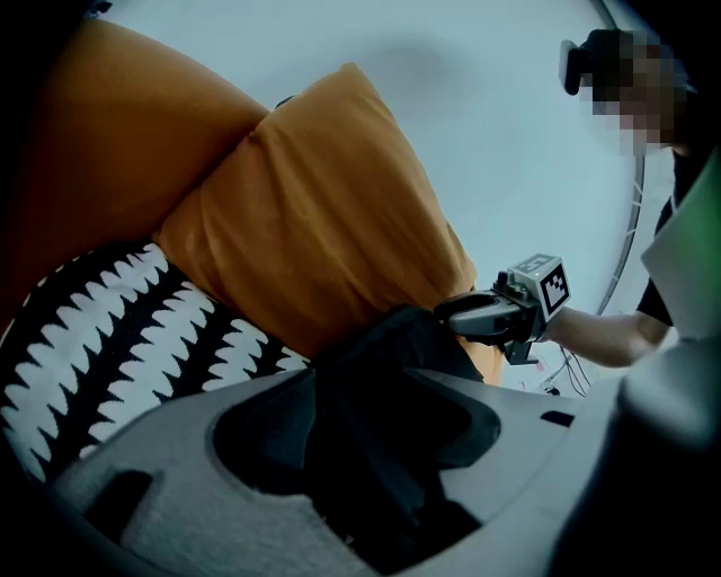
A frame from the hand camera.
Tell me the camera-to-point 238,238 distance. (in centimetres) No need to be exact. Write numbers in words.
Fifteen centimetres
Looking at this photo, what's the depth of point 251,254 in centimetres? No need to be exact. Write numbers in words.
Fifteen centimetres
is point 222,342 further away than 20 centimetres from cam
No
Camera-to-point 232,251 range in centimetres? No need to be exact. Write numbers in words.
Fifteen centimetres
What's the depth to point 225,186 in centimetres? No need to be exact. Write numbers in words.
Thirteen centimetres
